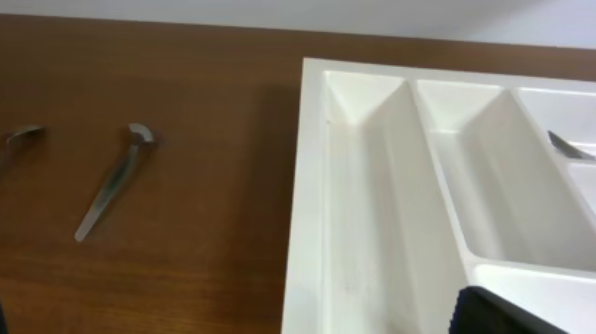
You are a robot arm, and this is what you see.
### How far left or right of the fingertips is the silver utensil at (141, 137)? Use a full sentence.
The left-right offset of the silver utensil at (141, 137) with respect to the end effector is 0.080 metres to the left.

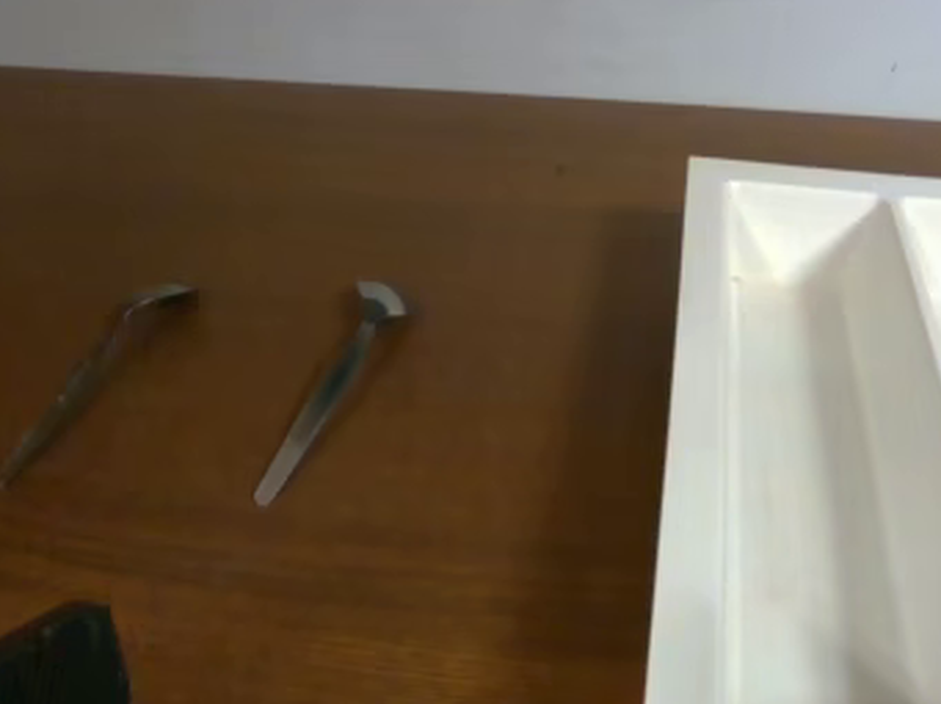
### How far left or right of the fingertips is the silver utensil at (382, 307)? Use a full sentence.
The left-right offset of the silver utensil at (382, 307) with respect to the end effector is 0.080 metres to the left.

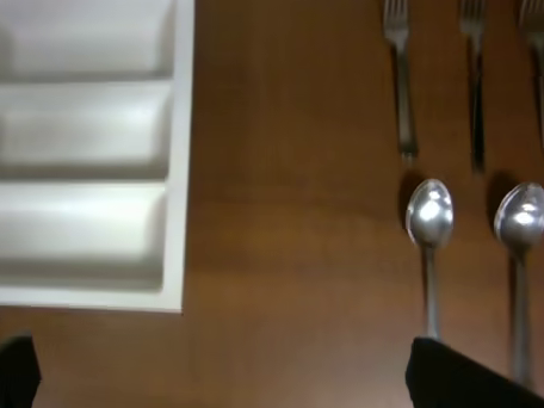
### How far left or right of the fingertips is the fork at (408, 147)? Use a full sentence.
The left-right offset of the fork at (408, 147) with respect to the end effector is 0.190 metres to the right.

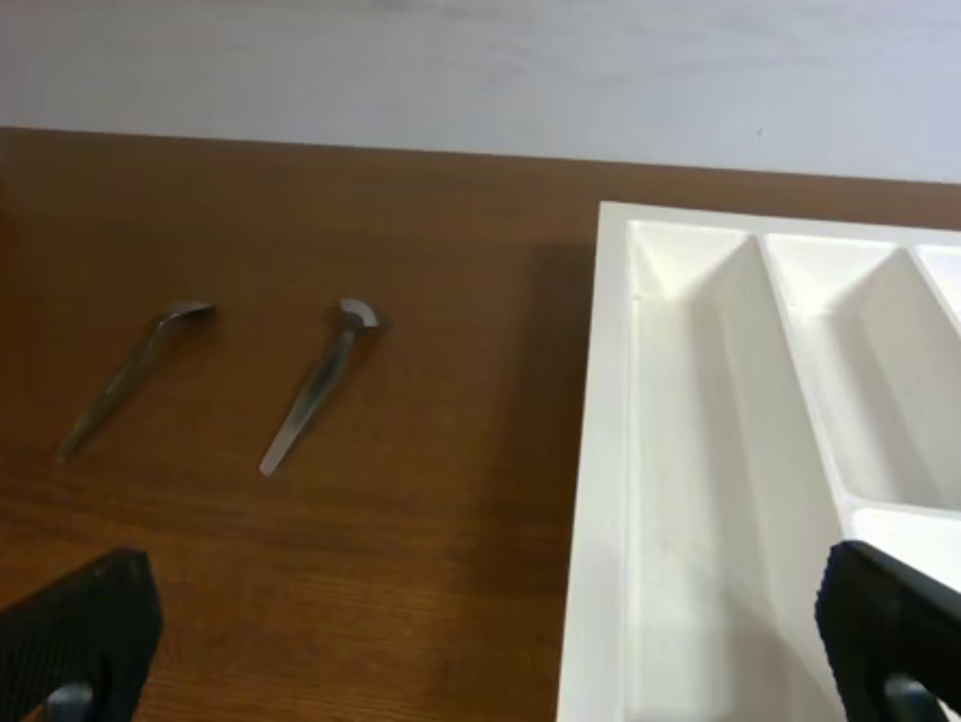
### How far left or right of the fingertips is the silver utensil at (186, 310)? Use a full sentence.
The left-right offset of the silver utensil at (186, 310) with respect to the end effector is 0.184 metres to the left.

